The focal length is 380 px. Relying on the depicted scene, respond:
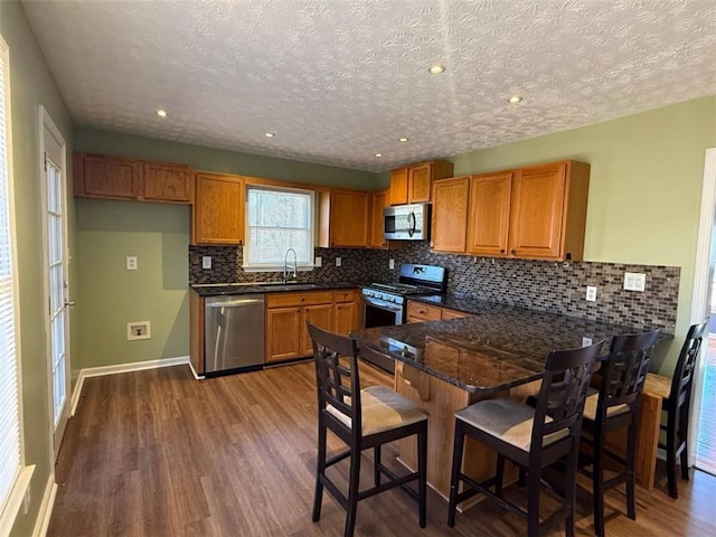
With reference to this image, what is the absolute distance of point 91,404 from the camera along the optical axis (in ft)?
10.4

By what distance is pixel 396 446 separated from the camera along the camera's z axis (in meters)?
2.66

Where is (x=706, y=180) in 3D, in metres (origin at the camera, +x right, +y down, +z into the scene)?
(2.21, -0.56, 2.42)

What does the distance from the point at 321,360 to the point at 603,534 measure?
1.63 metres

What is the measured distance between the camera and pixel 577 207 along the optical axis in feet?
9.86

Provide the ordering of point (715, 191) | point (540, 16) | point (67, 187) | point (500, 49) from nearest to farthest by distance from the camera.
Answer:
point (540, 16), point (500, 49), point (715, 191), point (67, 187)

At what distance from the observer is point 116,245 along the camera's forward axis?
380 centimetres

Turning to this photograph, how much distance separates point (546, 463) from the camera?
1636mm

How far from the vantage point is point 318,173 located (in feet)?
16.1

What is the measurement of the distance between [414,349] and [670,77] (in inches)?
82.8

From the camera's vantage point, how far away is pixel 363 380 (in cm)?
385

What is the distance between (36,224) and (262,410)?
207cm

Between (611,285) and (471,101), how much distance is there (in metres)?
1.77

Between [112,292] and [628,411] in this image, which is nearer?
[628,411]

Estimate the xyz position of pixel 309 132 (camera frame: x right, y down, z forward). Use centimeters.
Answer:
(-44, -124, 347)

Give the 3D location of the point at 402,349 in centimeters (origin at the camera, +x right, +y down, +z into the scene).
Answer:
(23, 42, 198)

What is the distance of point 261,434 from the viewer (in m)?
2.80

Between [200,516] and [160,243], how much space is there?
284 centimetres

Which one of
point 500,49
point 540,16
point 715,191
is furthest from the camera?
point 715,191

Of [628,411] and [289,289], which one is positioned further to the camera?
[289,289]

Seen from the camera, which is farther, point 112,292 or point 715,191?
point 112,292

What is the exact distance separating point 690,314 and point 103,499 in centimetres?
371

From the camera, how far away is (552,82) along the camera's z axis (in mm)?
2254
